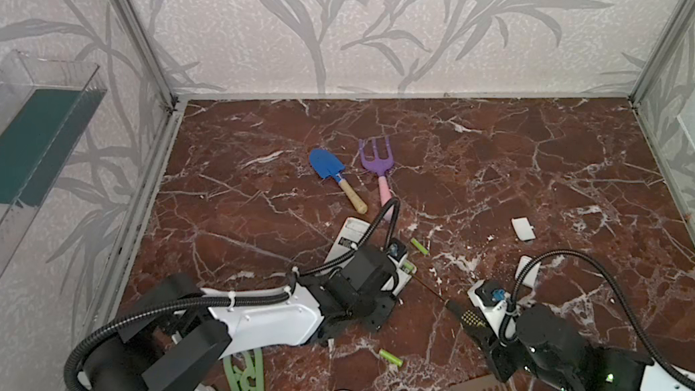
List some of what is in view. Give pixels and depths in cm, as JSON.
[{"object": "blue toy shovel", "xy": [325, 163], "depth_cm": 114.0}]
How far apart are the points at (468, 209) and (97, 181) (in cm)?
76.4
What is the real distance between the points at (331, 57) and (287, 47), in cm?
10.7
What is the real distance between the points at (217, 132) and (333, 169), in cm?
31.3
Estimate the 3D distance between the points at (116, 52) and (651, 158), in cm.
122.3
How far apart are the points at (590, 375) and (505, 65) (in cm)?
77.5
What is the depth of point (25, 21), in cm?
79.9
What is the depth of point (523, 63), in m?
1.228
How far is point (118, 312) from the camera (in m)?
0.904
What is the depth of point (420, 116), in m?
1.218
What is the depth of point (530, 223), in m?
1.013
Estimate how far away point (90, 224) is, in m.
0.971
